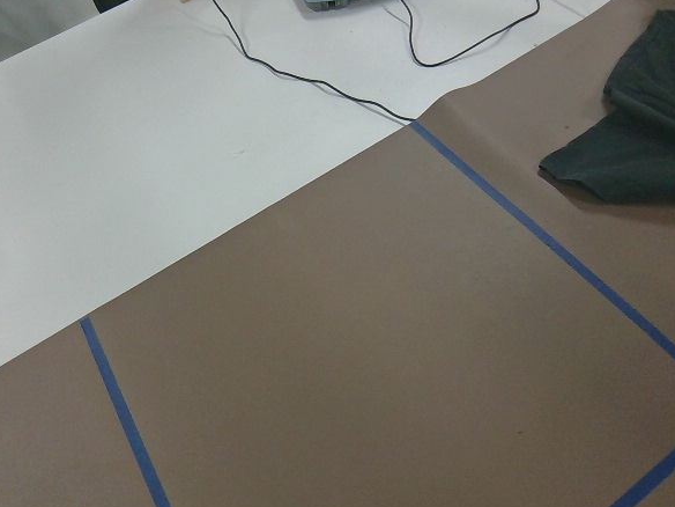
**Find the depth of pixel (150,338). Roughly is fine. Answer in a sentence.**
Pixel (150,338) is at a depth of 506 mm.

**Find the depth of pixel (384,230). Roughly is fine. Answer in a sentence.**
Pixel (384,230) is at a depth of 538 mm.

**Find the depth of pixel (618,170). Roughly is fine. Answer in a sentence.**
Pixel (618,170) is at a depth of 522 mm.

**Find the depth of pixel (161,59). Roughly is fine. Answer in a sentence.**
Pixel (161,59) is at a depth of 918 mm.

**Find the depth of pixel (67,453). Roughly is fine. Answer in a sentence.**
Pixel (67,453) is at a depth of 457 mm.

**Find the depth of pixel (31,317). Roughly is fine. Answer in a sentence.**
Pixel (31,317) is at a depth of 669 mm.

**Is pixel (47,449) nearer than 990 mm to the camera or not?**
Yes

